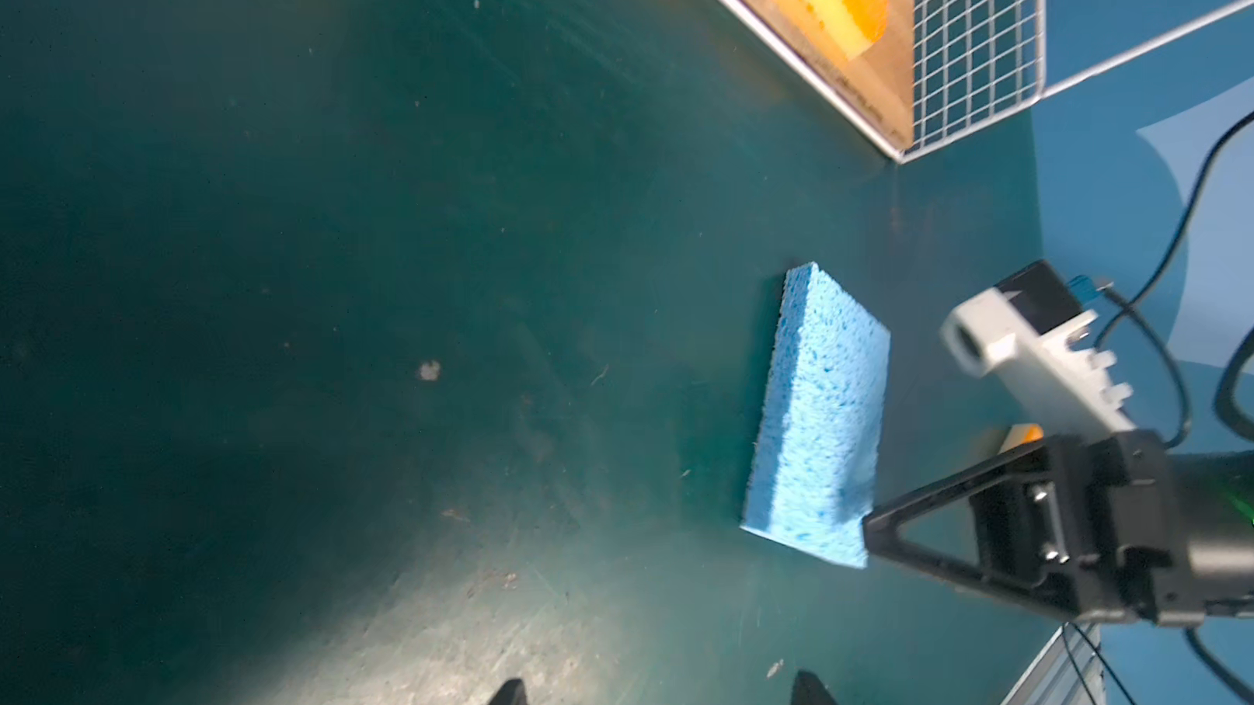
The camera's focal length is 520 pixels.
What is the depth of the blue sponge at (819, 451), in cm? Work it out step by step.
Actual size ≈ 11.7 cm
Edge pixels: (803, 550), (846, 293)
Size in pixels = √((846 - 803)² + (550 - 293)²) = 261 px
Depth = focal length × actual size / size in pixels = 520 × 11.7 / 261 = 23.3 cm
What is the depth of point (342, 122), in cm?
13.7
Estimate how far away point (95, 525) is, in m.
0.105
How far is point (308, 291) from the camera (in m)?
0.130
